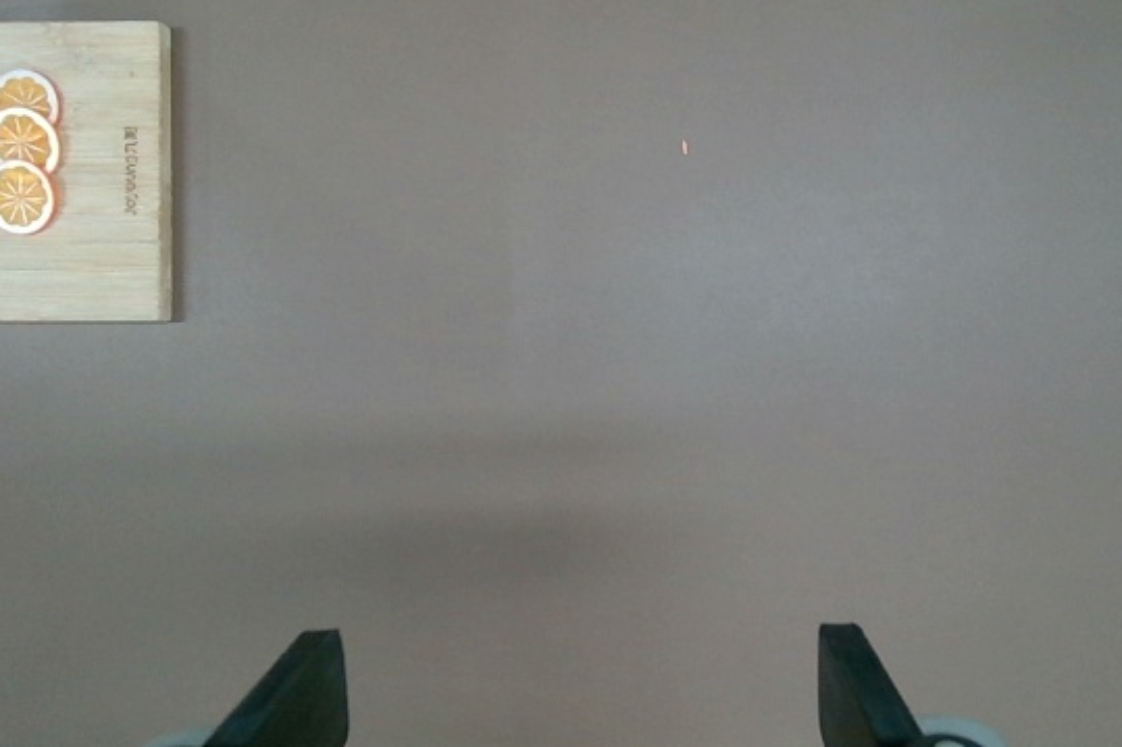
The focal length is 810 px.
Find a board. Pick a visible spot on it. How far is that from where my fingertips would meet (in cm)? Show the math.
Where the fingertips would meet: pixel (582, 641), depth ≈ 16.4 cm
Board: pixel (100, 261), depth ≈ 63.7 cm
Ahead = object depth − fingertip depth = 63.7 − 16.4 = 47.3 cm
Right of the fingertips ≈ -41.6 cm
Down from the fingertips ≈ -13.0 cm
Straight-line distance = √(ahead² + right² + down²) = √(47.3² + (-41.6)² + (-13.0)²) = 64.3 cm
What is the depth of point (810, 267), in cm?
62.8
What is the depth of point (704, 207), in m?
0.630
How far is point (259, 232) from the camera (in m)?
0.643
